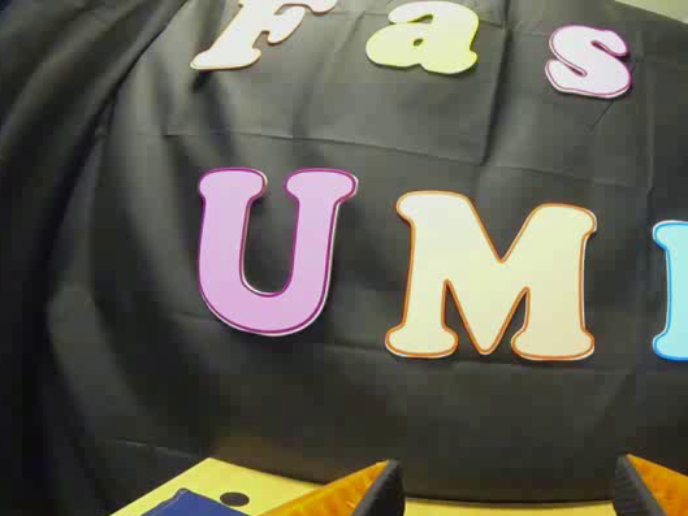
distance from the surface at x=419, y=51 to the surface at x=360, y=216 is roughly 0.441 metres
The surface at x=645, y=115 is at a depth of 0.652 metres.
When the surface at x=628, y=209 and the surface at x=419, y=51 are compared by camera distance, the farther is the surface at x=419, y=51.
